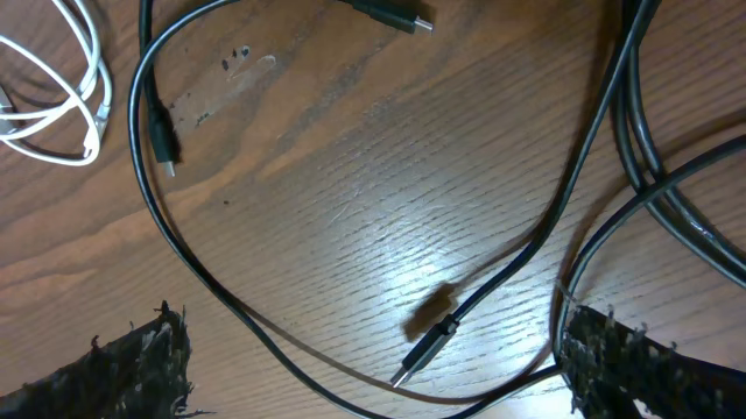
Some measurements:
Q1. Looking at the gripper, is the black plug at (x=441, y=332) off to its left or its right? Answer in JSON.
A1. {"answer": "right"}

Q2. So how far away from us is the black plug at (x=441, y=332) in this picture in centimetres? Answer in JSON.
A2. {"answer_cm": 17.9}

